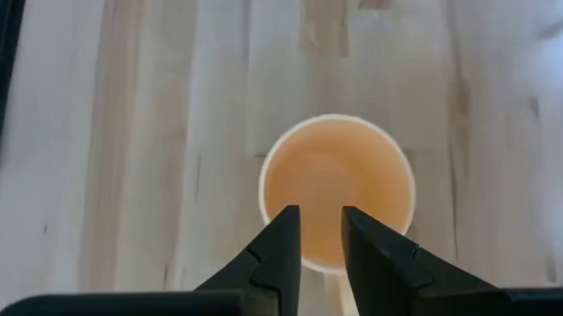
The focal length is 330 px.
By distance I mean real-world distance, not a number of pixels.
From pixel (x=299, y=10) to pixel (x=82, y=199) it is 9.4in.
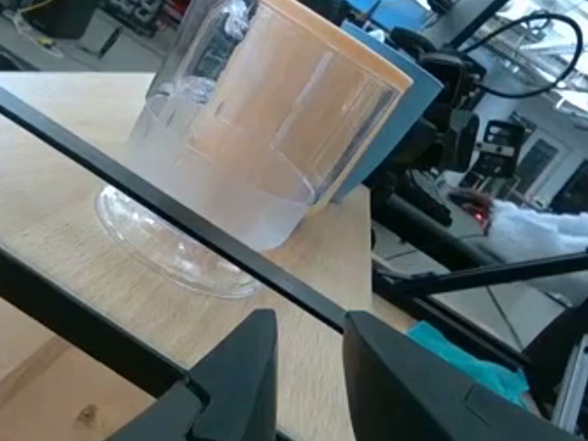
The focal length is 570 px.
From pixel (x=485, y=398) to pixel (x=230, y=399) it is 1.2in.
